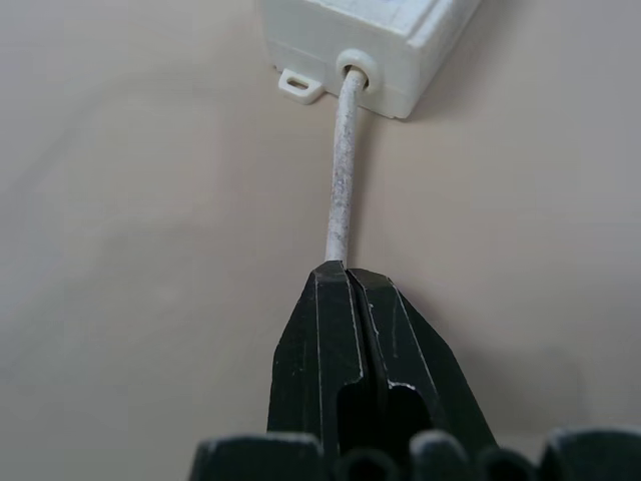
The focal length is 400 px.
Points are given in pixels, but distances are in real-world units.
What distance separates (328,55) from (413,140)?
0.138 ft

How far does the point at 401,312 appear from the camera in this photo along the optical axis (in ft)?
0.230

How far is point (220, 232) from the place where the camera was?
0.437 feet

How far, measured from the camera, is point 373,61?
12.3cm

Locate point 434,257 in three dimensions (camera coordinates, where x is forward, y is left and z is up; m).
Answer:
(0.125, -0.037, -0.005)

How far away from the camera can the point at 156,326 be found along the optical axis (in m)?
0.123

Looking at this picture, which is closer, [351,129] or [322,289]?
[322,289]

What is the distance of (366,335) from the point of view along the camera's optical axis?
2.67 inches

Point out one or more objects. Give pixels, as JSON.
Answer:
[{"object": "thin white cord", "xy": [341, 170]}]

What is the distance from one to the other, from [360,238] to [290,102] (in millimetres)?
62

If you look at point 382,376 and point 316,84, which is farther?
point 316,84

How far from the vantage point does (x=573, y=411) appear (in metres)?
0.107

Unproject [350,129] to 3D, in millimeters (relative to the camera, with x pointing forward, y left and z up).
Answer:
(126, -11, 35)

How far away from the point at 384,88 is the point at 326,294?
86mm

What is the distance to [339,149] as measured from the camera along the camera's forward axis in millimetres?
125

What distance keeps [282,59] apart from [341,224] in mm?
69

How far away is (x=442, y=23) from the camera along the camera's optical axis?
118mm
